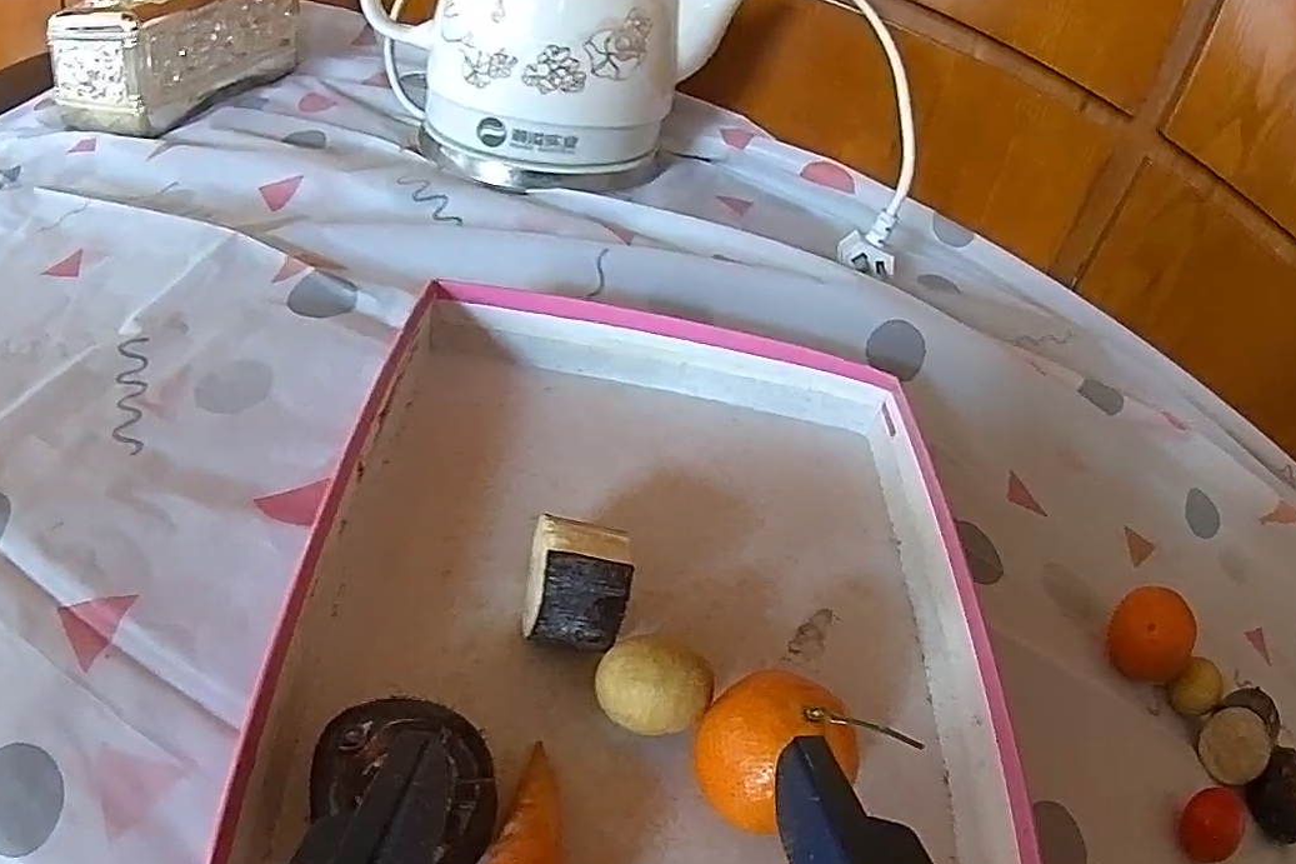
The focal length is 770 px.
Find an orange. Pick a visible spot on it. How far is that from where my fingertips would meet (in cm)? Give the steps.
Where the fingertips would meet: at (606, 747), depth ≈ 13.1 cm
Orange: at (755, 717), depth ≈ 17.2 cm
Ahead = object depth - fingertip depth = 17.2 - 13.1 = 4.1 cm
Right of the fingertips ≈ 3.4 cm
Down from the fingertips ≈ 0.4 cm
Distance = sqrt(ahead^2 + right^2 + down^2) = sqrt(4.1^2 + 3.4^2 + 0.4^2) = 5.3 cm
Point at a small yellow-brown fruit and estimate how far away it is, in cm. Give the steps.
Pixel: (651, 683)
Edges: (595, 685), (712, 685)
Size in the image = 712 - 595 = 117 px
Physical size ≈ 2.9 cm
Distance from the camera = focal length * physical size / size in the image = 770 * 2.9 / 117 = 19.1 cm
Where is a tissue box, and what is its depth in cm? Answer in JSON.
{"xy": [159, 45], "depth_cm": 35.4}
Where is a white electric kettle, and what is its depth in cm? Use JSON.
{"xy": [561, 40], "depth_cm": 33.5}
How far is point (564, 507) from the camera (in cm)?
24.3
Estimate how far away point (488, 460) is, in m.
0.249
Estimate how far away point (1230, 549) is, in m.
0.344
